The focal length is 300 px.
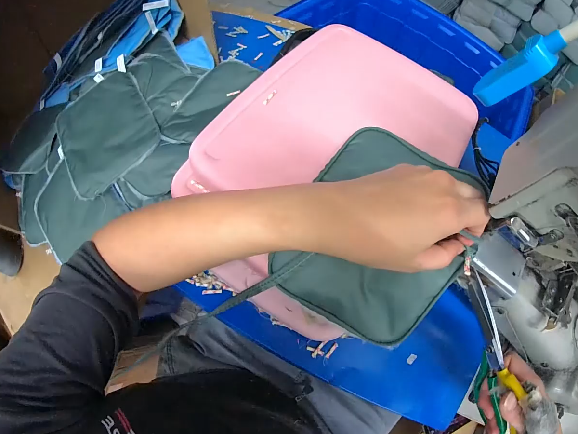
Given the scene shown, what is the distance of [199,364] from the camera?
41.8cm

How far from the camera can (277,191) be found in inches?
8.27

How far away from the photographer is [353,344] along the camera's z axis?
0.367 meters

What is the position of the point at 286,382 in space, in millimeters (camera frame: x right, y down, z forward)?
(-10, 264, 424)

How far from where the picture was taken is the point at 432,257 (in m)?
0.207

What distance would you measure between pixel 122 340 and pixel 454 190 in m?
0.302

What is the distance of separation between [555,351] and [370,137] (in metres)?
0.353

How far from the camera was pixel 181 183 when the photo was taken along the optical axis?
32.5 cm

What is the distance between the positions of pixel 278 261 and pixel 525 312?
0.274m

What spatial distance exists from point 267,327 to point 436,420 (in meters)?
0.289

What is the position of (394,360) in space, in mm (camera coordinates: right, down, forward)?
(143, 198, 357)

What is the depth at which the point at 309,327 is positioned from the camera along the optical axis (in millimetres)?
330

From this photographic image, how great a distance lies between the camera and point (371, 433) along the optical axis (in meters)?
0.420

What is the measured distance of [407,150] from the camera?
29.8 centimetres

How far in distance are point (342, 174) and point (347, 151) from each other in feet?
0.101

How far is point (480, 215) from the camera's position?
0.590 feet

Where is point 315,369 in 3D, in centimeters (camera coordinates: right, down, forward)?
(3.1, 20.3, 35.9)
